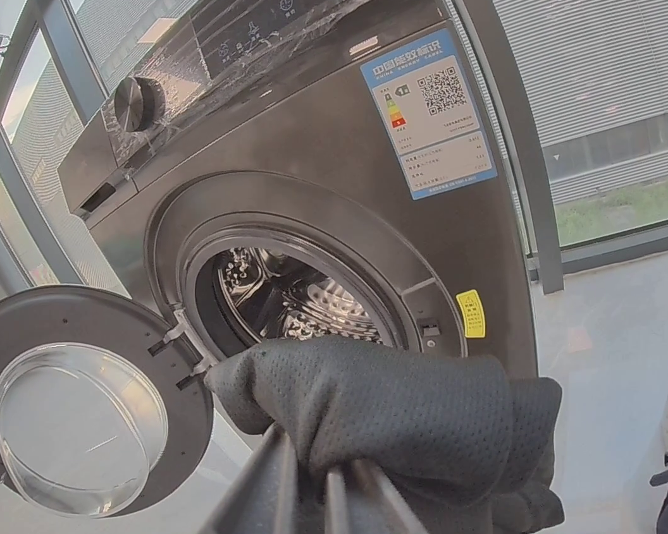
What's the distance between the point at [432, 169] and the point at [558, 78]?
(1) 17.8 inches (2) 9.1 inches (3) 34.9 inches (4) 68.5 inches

3

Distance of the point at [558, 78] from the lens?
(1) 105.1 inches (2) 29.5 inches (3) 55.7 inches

2

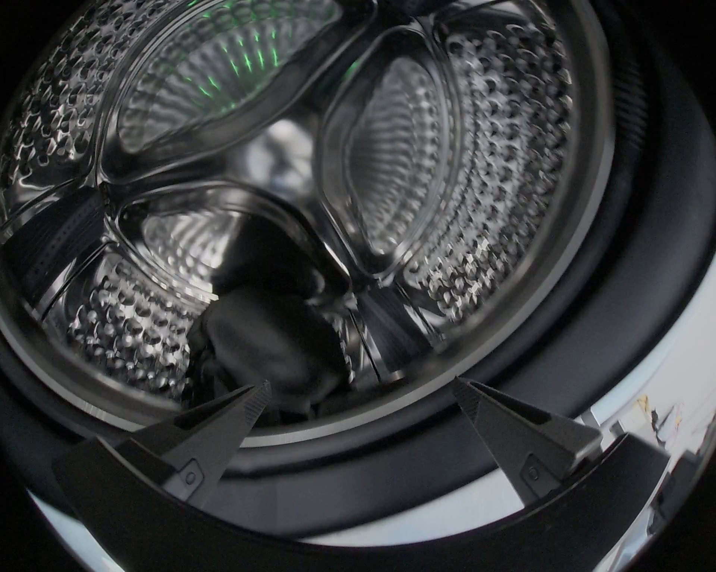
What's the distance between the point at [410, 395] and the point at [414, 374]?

0.8 inches.

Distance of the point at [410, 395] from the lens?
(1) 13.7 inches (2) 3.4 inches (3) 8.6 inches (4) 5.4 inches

4

